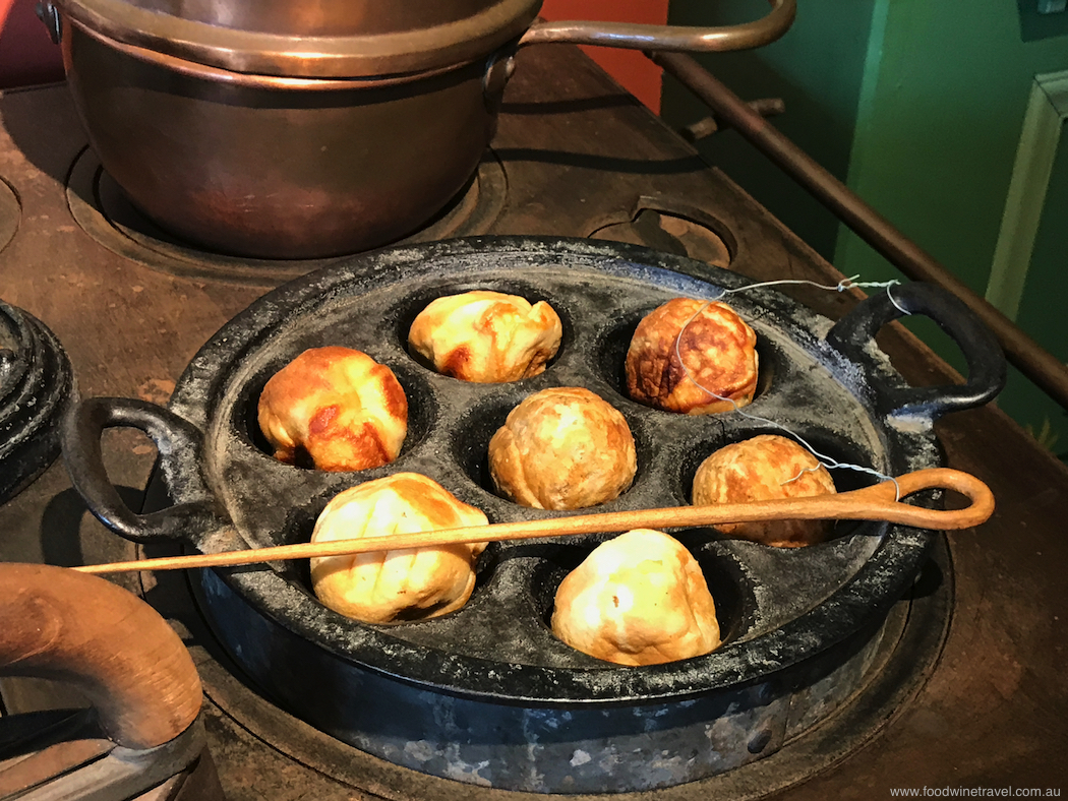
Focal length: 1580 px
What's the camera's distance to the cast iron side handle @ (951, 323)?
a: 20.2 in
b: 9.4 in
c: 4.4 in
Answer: a
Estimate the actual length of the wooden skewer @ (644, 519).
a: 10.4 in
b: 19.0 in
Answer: a
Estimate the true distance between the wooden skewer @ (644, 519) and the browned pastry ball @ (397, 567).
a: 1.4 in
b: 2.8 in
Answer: b
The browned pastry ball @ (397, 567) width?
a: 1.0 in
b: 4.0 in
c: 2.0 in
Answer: c
